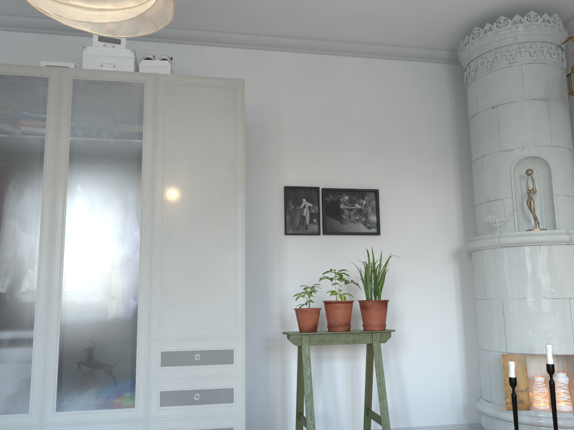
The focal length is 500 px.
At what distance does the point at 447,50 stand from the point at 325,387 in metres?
2.63

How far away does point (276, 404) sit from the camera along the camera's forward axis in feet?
10.7

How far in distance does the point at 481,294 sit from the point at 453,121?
138 centimetres

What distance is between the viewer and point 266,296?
3.34 meters

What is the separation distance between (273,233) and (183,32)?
4.99 ft

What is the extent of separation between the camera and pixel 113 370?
471cm

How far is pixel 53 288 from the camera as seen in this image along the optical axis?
7.95 ft

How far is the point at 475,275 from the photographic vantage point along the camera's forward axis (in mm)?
3268

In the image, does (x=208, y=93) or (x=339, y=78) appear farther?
(x=339, y=78)

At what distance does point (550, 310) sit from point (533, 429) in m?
0.68

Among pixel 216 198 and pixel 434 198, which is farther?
pixel 434 198

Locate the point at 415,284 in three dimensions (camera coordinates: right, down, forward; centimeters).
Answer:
(92, 43, 354)

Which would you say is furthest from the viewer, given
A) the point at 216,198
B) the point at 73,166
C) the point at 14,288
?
the point at 73,166

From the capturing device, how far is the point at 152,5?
1.12 meters

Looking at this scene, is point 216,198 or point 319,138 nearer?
point 216,198

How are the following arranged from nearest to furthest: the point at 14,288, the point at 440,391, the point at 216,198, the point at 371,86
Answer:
the point at 216,198
the point at 440,391
the point at 371,86
the point at 14,288

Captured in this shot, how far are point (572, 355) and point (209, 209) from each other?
225cm

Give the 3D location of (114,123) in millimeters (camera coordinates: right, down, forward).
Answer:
(-1892, -1103, 5439)

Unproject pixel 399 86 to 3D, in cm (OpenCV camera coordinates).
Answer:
(85, -104, 375)

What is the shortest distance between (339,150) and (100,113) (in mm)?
3130

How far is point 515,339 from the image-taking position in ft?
9.61

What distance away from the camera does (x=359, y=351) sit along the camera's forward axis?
340cm

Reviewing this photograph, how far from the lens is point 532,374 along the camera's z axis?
305 cm
